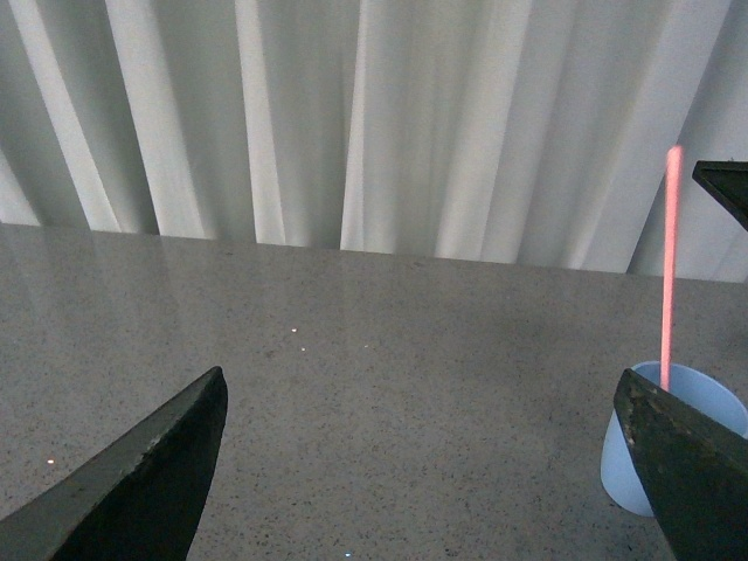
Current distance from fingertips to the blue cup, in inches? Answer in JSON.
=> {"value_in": 13.1}
